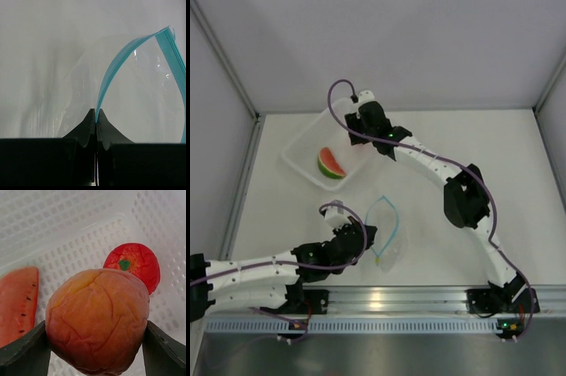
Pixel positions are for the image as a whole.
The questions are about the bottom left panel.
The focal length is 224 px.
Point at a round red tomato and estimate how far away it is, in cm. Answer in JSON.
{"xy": [136, 261], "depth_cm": 22.4}
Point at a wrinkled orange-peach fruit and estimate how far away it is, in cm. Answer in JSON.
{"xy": [94, 318], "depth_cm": 11.2}
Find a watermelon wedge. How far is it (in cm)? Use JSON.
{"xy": [6, 309], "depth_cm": 26.1}
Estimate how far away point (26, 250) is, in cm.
30.3
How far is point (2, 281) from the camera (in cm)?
26.6
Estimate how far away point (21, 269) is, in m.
0.282
